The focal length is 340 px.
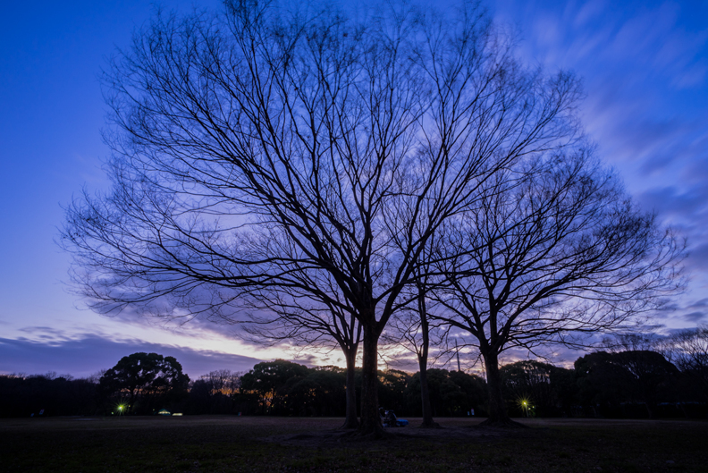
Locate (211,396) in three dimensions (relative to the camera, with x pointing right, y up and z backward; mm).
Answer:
(-19512, -22280, -49223)

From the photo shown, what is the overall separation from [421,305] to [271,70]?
9.42 meters

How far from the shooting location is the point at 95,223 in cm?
863

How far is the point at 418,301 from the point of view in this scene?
1293 centimetres

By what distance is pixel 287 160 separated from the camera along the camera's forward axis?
9560mm

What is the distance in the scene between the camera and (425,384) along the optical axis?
17.2m

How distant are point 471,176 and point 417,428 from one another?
1147 centimetres

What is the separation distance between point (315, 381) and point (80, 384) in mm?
31096

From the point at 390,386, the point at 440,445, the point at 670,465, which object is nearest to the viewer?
the point at 670,465

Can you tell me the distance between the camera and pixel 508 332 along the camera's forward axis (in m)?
14.5

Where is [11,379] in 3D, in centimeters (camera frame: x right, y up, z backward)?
(-3845, -1615, -4176)

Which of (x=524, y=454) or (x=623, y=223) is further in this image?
(x=623, y=223)

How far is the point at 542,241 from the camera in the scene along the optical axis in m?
12.4

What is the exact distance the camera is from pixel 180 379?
48.3 metres

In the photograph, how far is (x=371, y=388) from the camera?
34.4 feet

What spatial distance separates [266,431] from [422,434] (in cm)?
710

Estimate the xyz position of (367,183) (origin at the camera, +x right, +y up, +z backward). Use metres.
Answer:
(0.48, 1.59, -10.11)

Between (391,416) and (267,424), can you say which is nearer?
(391,416)

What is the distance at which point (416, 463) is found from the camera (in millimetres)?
6600

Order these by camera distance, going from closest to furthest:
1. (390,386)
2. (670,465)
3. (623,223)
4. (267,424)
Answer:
(670,465) → (623,223) → (267,424) → (390,386)

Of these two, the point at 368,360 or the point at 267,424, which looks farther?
the point at 267,424

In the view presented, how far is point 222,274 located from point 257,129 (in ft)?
13.4

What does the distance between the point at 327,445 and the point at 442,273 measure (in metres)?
5.72
